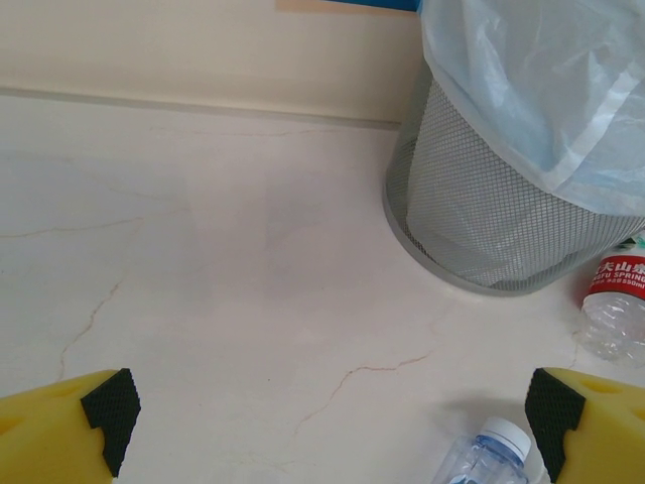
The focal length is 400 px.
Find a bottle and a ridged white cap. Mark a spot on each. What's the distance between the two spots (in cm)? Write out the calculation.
Bottle: at (491, 458), depth ≈ 28.8 cm
Ridged white cap: at (498, 429), depth ≈ 27.8 cm
Difference in the image plane ≈ 2.6 cm
Depth difference = 28.8 - 27.8 = 1.0 cm
Total distance = sqrt(difference in the image plane^2 + depth difference^2) = sqrt(2.6^2 + 1.0^2) = 2.8 cm
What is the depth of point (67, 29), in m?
0.402
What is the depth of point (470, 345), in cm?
35.2
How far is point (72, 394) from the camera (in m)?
0.078
